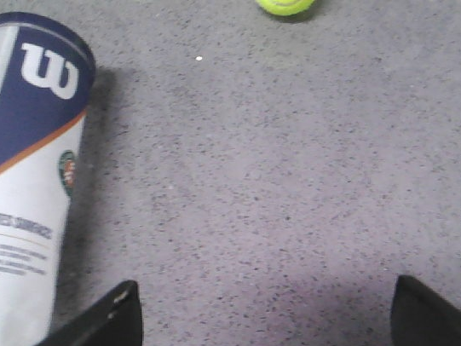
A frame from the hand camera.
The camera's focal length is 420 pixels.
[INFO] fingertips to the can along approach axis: 7.1 in.
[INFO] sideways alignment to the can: Left: 5.7 in.
